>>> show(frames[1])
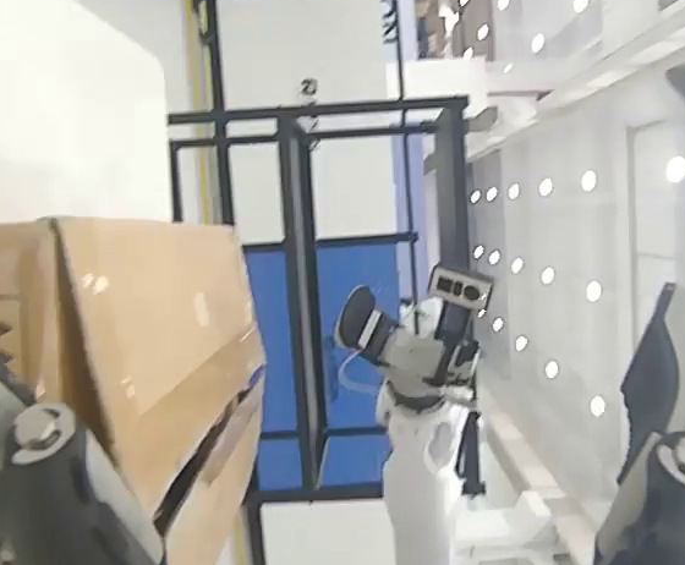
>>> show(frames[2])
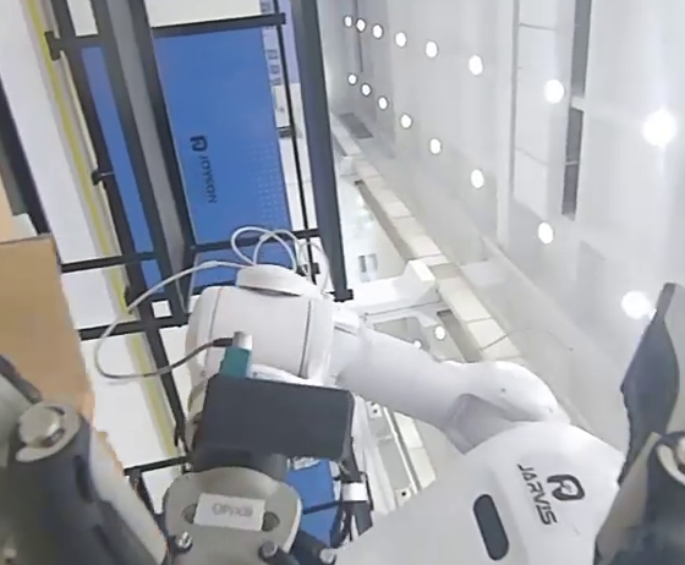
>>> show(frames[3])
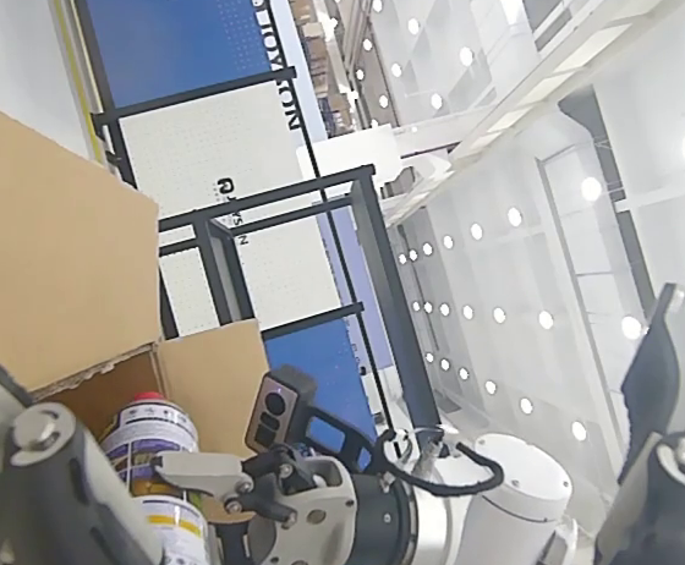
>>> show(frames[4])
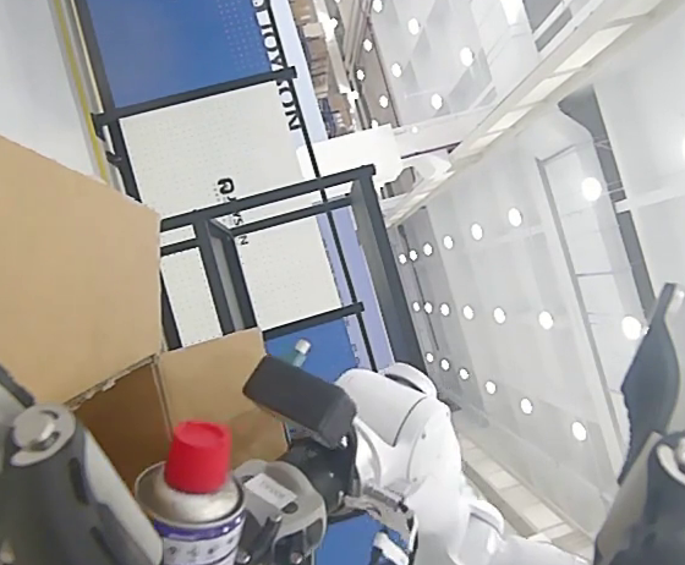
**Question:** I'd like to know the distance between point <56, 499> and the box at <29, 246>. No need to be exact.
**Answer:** Approximately 21 centimetres.

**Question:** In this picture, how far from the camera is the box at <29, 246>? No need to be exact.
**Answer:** Approximately 26 centimetres.

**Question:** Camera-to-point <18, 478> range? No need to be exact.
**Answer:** Approximately 8 centimetres.

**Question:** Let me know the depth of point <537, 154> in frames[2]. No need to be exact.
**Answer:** Approximately 610 centimetres.

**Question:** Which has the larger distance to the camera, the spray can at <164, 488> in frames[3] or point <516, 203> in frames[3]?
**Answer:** Point <516, 203> in frames[3].

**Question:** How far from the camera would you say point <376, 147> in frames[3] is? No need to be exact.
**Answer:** Approximately 602 centimetres.

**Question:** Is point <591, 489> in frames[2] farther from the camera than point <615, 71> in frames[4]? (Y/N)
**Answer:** N.

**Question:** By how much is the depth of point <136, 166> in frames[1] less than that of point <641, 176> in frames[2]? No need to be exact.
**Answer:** 432 centimetres.

